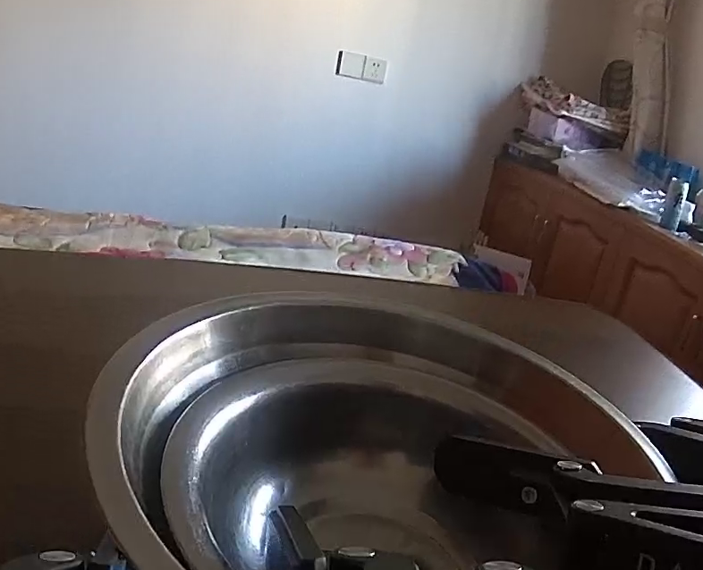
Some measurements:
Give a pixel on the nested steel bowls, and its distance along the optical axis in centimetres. x=351, y=431, 21.5 cm
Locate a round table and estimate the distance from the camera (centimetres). Can't see any round table.
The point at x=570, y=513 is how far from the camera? 16.1 cm.
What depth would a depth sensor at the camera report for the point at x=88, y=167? 199.5 cm.
